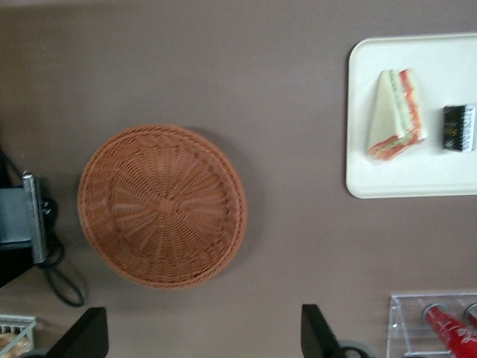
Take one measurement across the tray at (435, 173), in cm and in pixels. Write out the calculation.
Actual size ≈ 27.2 cm
Edge pixels: (430, 35), (435, 196)
Size in the image = √((435 - 430)² + (196 - 35)²) = 161 px
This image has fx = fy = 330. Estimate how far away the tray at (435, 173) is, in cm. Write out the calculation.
Depth = focal length × actual size / size in the image = 330 × 27.2 / 161 = 55.8 cm
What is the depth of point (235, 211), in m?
0.571
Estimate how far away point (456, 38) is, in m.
0.532
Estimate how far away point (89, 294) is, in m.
0.672
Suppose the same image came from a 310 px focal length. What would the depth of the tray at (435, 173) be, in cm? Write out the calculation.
Depth = focal length × actual size / size in the image = 310 × 27.2 / 161 = 52.4 cm
